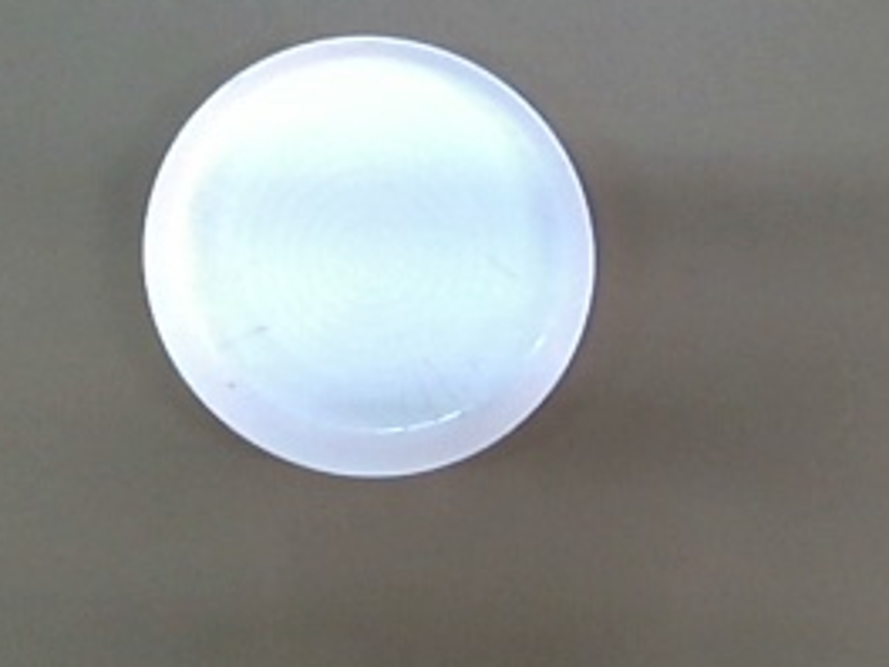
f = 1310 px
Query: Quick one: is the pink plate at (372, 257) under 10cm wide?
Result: No.
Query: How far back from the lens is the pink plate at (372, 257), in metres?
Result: About 0.550m.
